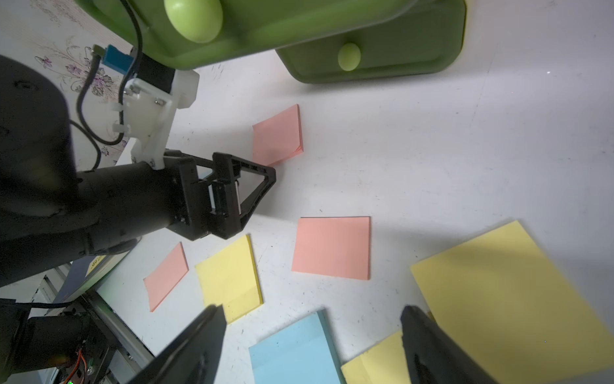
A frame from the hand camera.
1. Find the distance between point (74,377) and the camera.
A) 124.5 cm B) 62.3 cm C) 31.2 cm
C) 31.2 cm
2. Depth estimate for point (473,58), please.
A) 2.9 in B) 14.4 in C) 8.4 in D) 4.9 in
C) 8.4 in
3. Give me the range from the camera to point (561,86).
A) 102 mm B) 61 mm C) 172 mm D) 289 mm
C) 172 mm
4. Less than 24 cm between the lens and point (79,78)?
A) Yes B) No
B) No
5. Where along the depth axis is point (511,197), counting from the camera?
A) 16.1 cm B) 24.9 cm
A) 16.1 cm
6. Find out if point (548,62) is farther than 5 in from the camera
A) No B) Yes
B) Yes
